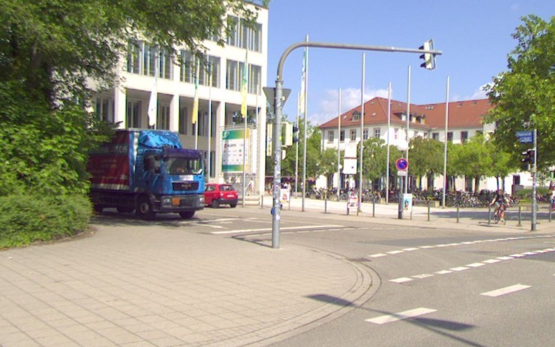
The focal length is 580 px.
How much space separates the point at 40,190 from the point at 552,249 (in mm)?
12916

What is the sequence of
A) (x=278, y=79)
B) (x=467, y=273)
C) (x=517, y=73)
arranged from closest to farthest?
(x=467, y=273) < (x=278, y=79) < (x=517, y=73)

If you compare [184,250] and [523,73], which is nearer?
[184,250]

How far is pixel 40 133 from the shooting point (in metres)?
16.0

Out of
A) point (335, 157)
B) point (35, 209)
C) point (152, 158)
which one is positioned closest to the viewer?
point (35, 209)

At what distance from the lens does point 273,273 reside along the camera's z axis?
10.2m

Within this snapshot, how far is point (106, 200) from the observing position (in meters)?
27.9

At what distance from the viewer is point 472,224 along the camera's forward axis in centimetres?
2515

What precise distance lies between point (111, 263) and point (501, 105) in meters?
25.0

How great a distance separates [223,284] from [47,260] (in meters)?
3.44

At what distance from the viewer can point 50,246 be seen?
1265 cm

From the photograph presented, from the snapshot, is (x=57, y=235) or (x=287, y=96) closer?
(x=57, y=235)

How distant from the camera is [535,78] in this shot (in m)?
27.3

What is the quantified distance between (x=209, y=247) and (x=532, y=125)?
67.8 feet

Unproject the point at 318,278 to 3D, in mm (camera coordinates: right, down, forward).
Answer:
(707, 1722, 9841)

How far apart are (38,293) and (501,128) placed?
26903 millimetres

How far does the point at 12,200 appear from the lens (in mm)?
12611

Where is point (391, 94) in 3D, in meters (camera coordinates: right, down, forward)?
(9.67, -6.39, 49.60)

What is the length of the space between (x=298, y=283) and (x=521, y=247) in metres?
8.13

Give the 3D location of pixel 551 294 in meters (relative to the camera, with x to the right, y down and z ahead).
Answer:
(4.14, 1.76, 8.70)

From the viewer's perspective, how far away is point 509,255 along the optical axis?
43.7 ft

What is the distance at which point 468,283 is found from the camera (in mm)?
9712
